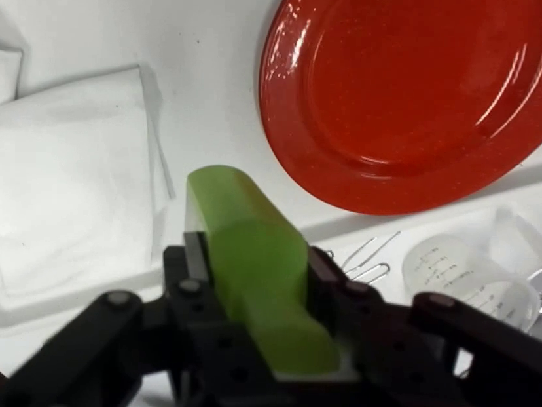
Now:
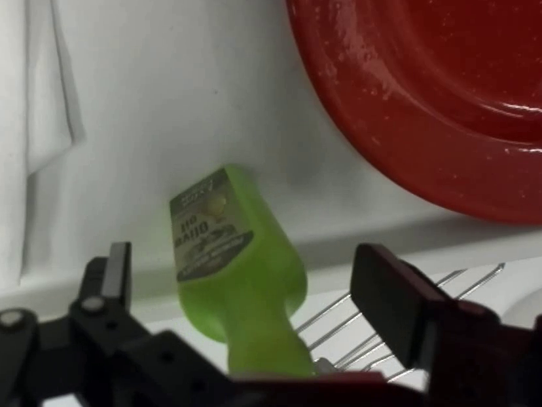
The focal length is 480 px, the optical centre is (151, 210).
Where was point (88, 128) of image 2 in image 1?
[177, 192]
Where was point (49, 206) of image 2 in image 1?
[160, 229]
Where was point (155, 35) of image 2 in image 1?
[206, 149]
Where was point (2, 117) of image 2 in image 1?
[141, 197]
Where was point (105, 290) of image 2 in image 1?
on the gripper
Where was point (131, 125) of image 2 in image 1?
hidden
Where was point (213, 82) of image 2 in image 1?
[235, 165]
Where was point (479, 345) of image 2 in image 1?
on the gripper
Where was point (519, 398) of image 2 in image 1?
on the gripper
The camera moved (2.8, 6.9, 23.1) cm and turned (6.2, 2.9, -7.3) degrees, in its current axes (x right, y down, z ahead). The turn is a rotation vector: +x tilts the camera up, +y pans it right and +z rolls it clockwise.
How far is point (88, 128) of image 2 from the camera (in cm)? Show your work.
Match in image 1: (177, 192)
Lens distortion: small
With the camera's turn undone = (177, 192) rotated by (-6.2, -2.9, 7.3) degrees = (152, 246)
Shift in y = 246 - 128 = 118 px
Pixels from centre = 246 - 210 = 36 px
Depth = (focal length · move down - pixels from centre · move ahead) / shift = (480 · 6.9 - 36 · 23.1) / 118 = (3312 - 831.6) / 118 = 2480.4 / 118 = 21.0 cm
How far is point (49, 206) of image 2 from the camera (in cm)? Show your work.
Match in image 1: (160, 229)
Lens distortion: small
With the camera's turn undone = (160, 229) rotated by (-6.2, -2.9, 7.3) degrees = (130, 281)
Shift in x = 130 - 49 = 81 px
Pixels from centre = 130 - 151 = -21 px
Depth = (focal length · move right - pixels from centre · move ahead) / shift = (480 · 2.8 - (-21) · 23.1) / 81 = (1344 - (-485.1)) / 81 = 1829.1 / 81 = 22.6 cm
